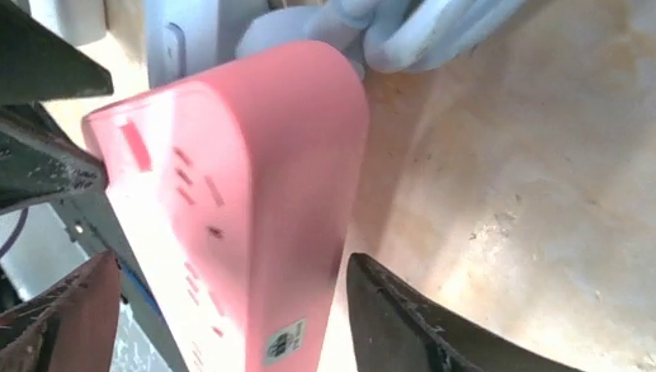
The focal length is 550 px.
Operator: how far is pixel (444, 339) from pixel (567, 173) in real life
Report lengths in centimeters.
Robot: 6.8
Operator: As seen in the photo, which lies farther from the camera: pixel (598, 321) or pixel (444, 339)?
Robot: pixel (598, 321)
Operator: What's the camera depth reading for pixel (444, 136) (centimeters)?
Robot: 16.0
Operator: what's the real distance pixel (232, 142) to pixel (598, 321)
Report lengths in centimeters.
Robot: 10.9
